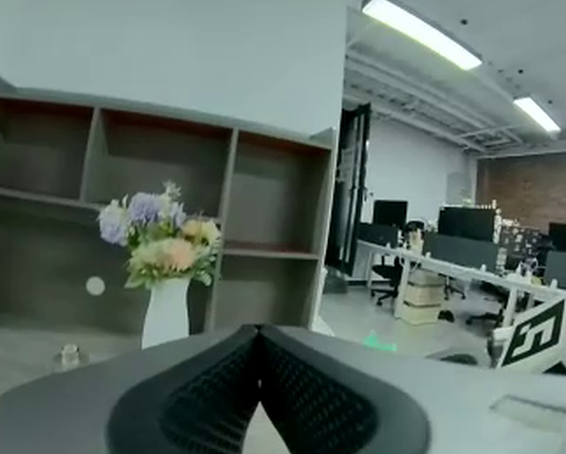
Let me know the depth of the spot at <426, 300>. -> I'd say 2755 mm.
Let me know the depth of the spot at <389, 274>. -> I'd say 3383 mm.
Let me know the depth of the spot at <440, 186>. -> I'd say 4328 mm.
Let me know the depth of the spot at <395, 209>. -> I'd say 3212 mm.
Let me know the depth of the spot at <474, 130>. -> I'd say 3807 mm.
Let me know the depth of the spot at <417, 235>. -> I'd say 2861 mm.
